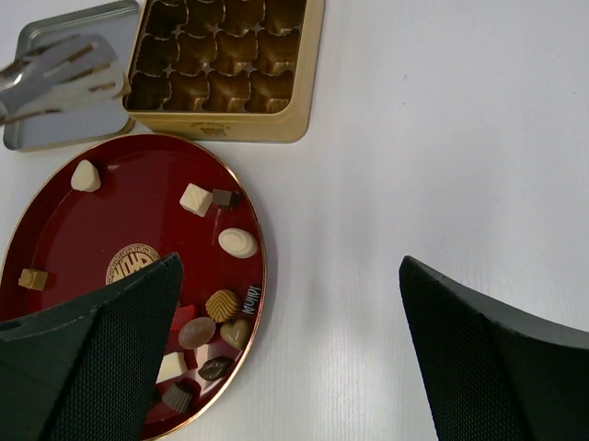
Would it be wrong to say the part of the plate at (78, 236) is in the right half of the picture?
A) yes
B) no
A
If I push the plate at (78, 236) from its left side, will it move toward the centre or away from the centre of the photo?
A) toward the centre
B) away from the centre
A
